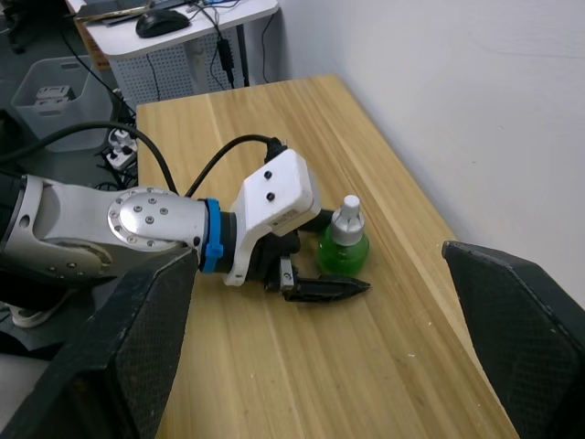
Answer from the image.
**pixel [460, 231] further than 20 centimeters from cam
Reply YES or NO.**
YES

